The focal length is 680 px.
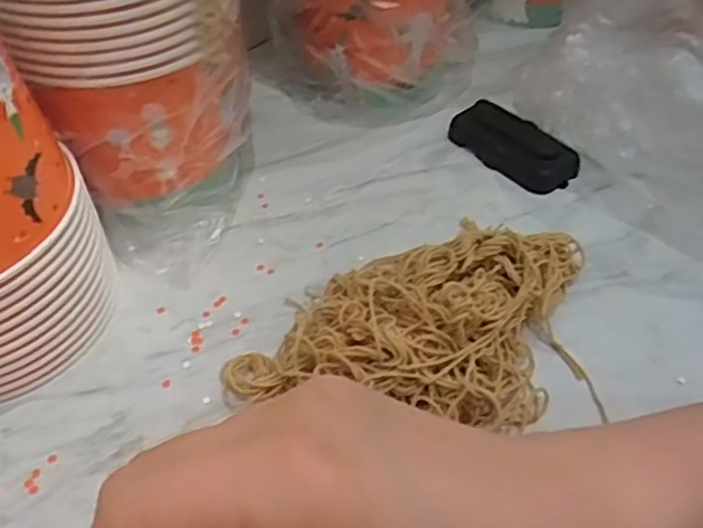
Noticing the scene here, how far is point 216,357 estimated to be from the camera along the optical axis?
43.9 centimetres

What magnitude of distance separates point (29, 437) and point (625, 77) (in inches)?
18.87

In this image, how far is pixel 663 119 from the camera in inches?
19.44

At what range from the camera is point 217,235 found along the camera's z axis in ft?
1.657

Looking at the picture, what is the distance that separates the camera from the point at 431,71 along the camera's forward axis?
0.609 metres

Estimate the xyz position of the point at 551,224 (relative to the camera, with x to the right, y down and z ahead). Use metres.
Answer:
(0.150, -0.030, 0.514)

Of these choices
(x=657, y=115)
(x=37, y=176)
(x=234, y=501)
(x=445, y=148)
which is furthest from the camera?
(x=445, y=148)

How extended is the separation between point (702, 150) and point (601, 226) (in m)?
0.084

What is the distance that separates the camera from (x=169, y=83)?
1.437 feet

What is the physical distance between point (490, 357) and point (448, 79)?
1.134 feet

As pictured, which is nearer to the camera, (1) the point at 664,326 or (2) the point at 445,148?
(1) the point at 664,326

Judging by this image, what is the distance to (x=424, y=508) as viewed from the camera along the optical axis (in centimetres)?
16.4

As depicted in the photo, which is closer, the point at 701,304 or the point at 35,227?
the point at 35,227

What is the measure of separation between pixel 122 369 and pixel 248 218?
15.1 centimetres

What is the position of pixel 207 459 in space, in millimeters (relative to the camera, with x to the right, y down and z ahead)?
(-34, 46, 161)

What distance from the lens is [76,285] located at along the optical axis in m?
0.421

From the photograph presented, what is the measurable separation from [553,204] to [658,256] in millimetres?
84

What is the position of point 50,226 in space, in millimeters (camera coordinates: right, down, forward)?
(-171, -21, 386)

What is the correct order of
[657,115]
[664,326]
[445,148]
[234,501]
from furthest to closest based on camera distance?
[445,148] > [657,115] > [664,326] > [234,501]

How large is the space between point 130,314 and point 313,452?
33.0cm

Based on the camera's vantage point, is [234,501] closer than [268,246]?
Yes

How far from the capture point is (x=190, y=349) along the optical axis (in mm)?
444

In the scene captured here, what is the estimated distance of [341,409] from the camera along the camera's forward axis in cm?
17.9
